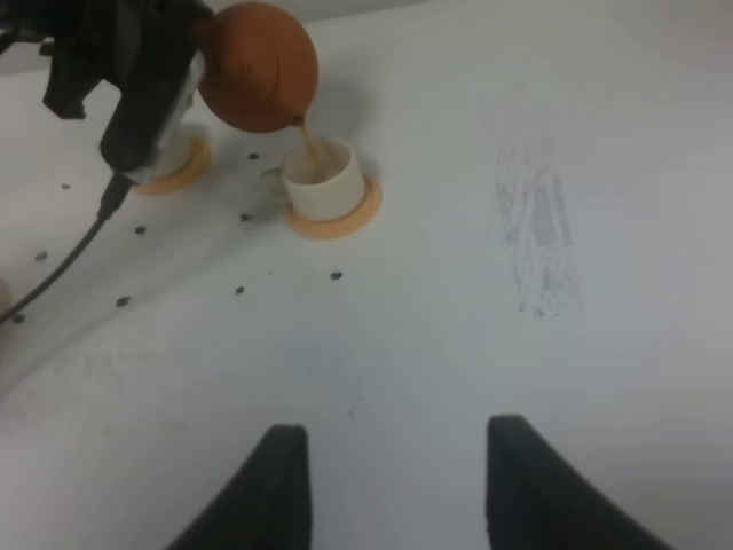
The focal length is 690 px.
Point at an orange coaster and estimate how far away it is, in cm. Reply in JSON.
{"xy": [168, 183], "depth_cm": 57.5}
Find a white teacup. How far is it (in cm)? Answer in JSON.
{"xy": [324, 201], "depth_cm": 48.5}
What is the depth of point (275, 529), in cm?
9.0
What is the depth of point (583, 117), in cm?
52.9
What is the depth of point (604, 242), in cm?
44.7
